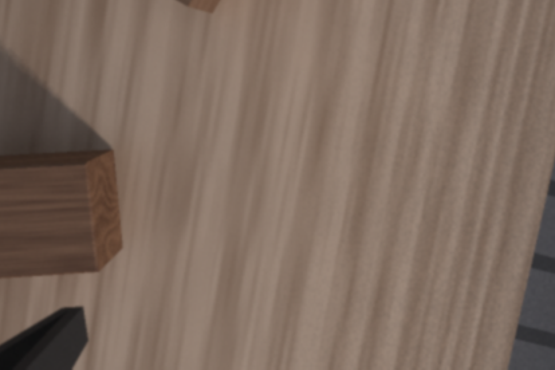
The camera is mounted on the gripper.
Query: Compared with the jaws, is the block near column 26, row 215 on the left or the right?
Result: Left.
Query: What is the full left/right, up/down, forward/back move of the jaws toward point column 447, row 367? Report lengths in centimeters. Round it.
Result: Right: 2 centimetres, down: 8 centimetres, forward: 10 centimetres.
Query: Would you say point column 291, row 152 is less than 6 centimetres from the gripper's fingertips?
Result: No.
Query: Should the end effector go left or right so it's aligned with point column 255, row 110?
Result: Left.
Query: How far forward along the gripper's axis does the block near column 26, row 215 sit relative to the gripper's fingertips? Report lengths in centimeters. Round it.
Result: 8 centimetres.
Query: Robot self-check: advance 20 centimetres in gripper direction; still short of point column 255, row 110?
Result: No.
